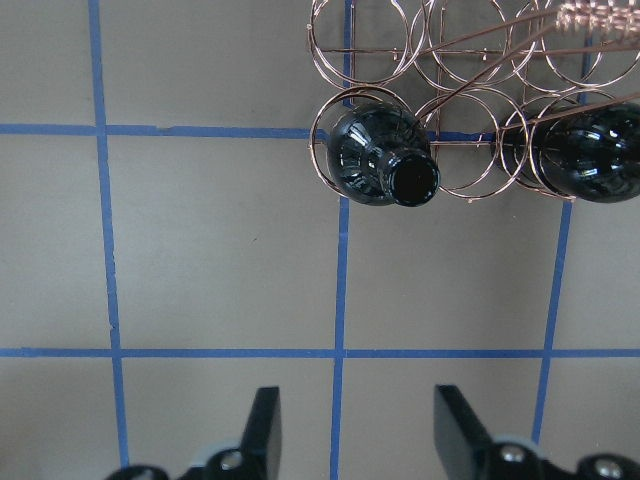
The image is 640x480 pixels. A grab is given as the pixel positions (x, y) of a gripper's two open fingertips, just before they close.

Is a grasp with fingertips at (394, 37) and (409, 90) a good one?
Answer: Yes

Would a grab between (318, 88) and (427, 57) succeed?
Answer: Yes

